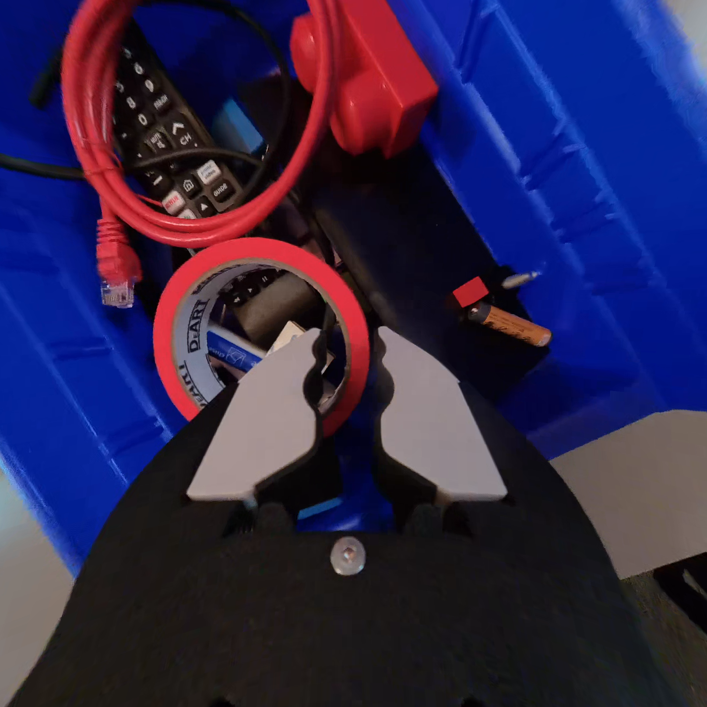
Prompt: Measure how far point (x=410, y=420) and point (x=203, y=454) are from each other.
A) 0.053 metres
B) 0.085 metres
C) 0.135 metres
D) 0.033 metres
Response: A) 0.053 metres

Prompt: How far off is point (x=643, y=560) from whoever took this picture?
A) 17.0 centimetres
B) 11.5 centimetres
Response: A) 17.0 centimetres

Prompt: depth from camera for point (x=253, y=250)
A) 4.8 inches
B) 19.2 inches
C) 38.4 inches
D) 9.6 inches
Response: A) 4.8 inches

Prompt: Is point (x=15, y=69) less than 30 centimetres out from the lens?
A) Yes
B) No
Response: A) Yes

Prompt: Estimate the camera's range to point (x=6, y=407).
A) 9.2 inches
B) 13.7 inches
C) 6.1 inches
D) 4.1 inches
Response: D) 4.1 inches

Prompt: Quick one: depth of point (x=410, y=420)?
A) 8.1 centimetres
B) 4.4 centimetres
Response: A) 8.1 centimetres

